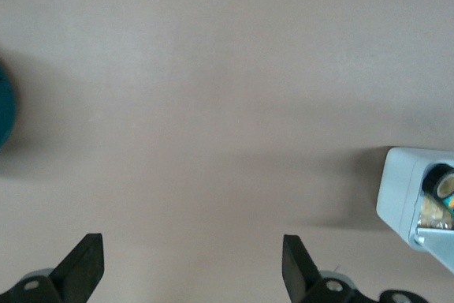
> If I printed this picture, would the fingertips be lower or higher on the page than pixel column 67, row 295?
higher
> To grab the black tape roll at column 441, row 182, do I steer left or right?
right
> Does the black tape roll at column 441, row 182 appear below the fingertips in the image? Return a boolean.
false
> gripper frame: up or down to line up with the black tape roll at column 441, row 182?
down
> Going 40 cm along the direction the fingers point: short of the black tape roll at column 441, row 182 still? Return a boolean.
false
